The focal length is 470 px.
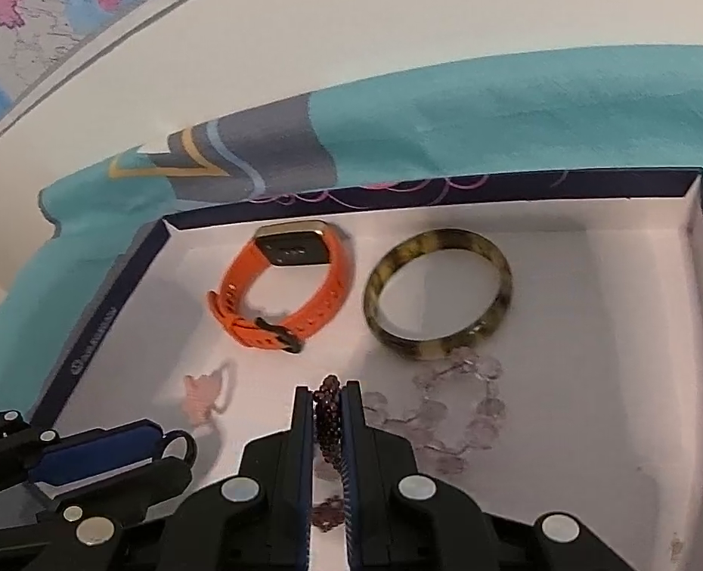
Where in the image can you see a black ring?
(180, 448)

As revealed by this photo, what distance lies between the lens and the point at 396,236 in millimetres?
214

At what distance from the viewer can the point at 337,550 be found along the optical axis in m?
0.14

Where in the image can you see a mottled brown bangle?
[436,303]

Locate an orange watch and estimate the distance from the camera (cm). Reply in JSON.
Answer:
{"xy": [283, 283], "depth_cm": 23.1}

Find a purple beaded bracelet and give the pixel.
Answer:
(329, 422)

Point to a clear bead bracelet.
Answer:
(447, 414)

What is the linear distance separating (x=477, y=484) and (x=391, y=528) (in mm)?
74

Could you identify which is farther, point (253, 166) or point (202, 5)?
point (253, 166)

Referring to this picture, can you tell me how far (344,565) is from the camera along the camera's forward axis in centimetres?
13.2

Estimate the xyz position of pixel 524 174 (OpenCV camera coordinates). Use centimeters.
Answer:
(6.9, -4.4, 17.1)

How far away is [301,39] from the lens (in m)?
0.25

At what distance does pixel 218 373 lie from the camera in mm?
210

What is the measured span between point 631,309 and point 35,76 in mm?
507

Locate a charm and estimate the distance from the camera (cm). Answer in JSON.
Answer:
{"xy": [206, 395], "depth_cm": 20.0}

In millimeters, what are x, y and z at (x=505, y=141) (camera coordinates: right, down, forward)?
(84, -77, 232)

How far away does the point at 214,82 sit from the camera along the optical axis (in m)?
0.30

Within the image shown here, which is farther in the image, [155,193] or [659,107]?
[155,193]

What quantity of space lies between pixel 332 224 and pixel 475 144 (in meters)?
0.09

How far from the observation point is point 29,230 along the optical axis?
2.167ft

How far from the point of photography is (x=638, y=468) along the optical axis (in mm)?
114

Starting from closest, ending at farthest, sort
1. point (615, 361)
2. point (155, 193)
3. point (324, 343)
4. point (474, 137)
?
point (615, 361), point (324, 343), point (474, 137), point (155, 193)

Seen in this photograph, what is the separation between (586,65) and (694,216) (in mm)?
97
